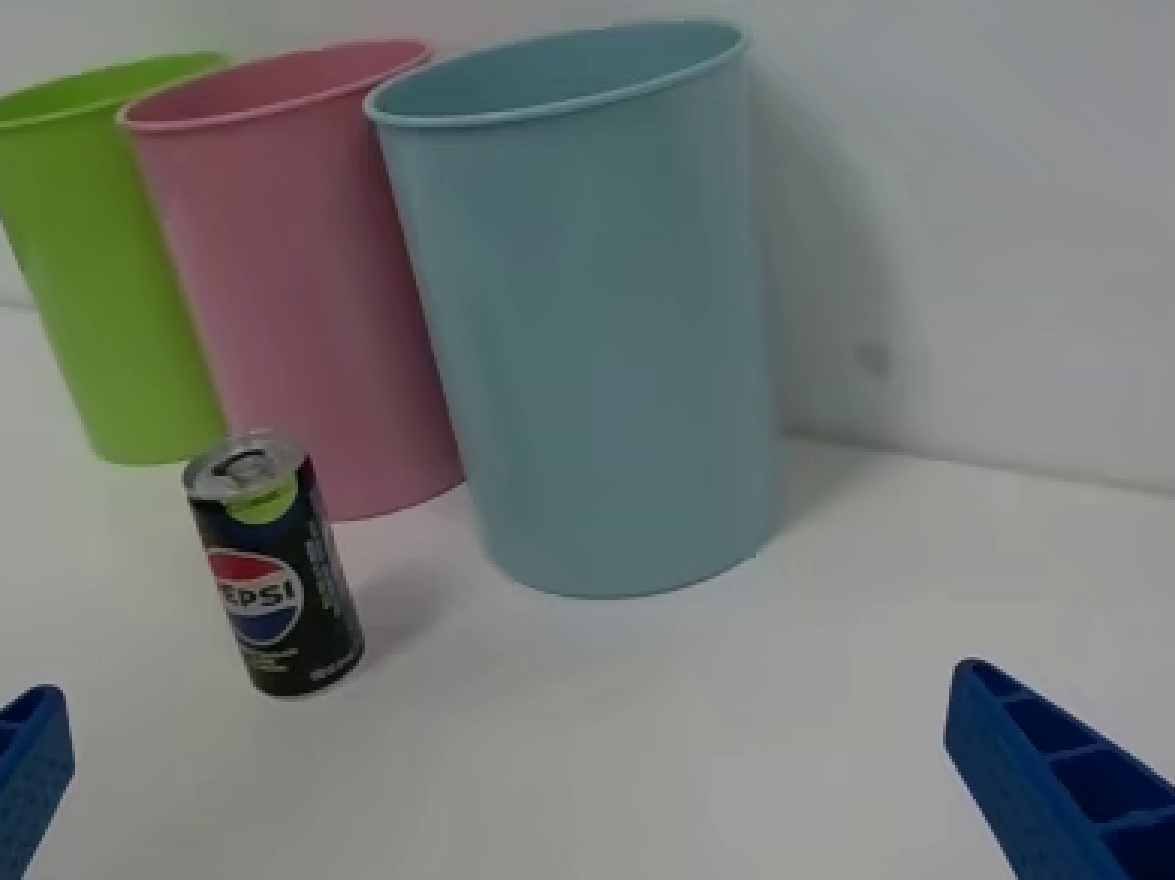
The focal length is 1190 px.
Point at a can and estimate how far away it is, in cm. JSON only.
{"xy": [272, 565], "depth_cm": 47.5}
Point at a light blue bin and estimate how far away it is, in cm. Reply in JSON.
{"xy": [589, 302], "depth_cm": 46.5}
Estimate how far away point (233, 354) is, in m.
0.604
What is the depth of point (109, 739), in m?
0.502
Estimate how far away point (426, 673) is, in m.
0.506
